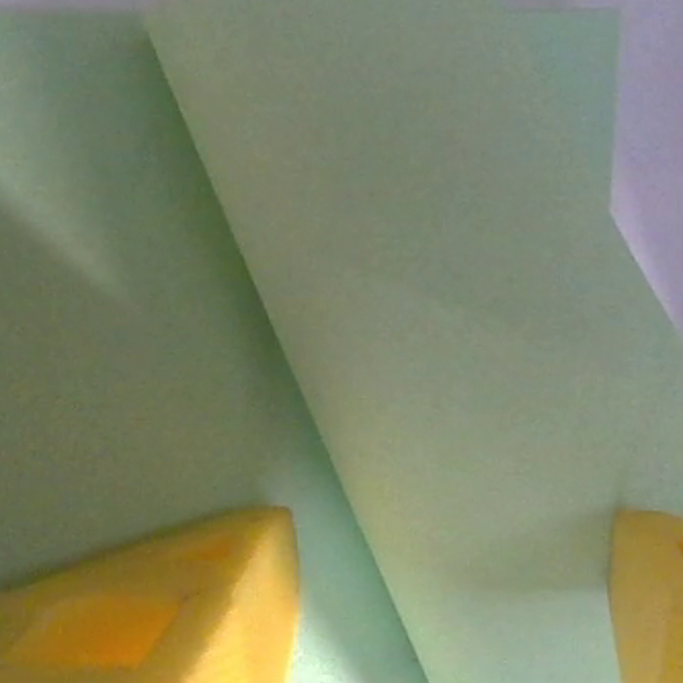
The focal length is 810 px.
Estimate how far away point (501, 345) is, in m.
0.083
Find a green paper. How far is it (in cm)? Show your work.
Location: (503, 386)
Edge pixels: (301, 379), (619, 242)
Apparent size = sqrt((619 - 301)^2 + (379 - 242)^2) = 346 px
Physical size: about 3.6 cm
Distance = focal length * physical size / apparent size = 810 * 3.6 / 346 = 8.4 cm
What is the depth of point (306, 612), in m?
0.101
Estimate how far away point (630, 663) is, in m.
0.086
